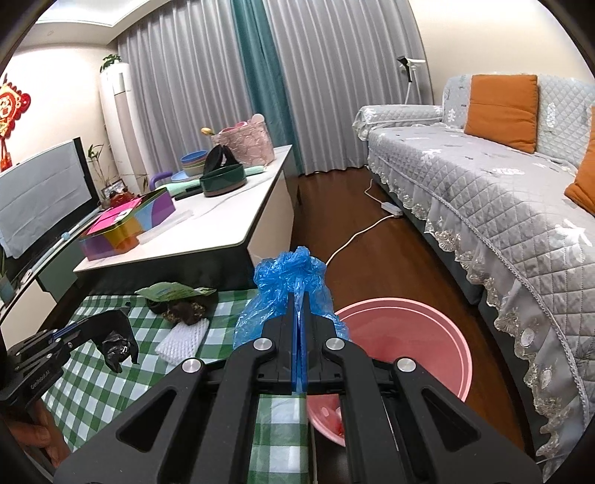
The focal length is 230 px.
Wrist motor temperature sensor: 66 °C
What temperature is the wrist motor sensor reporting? 66 °C
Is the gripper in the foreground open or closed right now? The gripper's jaws are nearly closed, pinching the blue plastic bag between them.
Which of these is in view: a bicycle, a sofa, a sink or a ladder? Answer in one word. Sofa
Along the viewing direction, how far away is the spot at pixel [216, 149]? 725 mm
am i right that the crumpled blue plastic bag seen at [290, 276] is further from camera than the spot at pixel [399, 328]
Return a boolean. false
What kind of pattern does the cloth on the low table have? Green and white checks
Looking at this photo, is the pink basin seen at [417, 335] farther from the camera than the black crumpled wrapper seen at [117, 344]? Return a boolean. true
